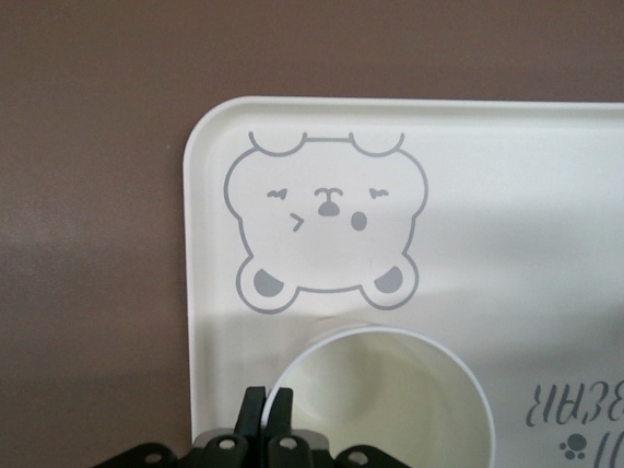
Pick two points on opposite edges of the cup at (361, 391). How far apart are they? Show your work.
Actual size ≈ 9.7 cm
Edges: (289, 367), (494, 436)
Size in pixels = √((494 - 289)² + (436 - 367)²) = 216 px
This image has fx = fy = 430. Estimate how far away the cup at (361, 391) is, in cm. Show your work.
Depth = focal length · actual size / size in pixels = 430 · 9.7 / 216 = 19.3 cm
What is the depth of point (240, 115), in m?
0.203
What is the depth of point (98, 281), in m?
0.210
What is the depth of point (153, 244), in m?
0.211
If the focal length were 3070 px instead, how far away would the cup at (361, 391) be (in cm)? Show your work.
Depth = focal length · actual size / size in pixels = 3070 · 9.7 / 216 = 137.9 cm
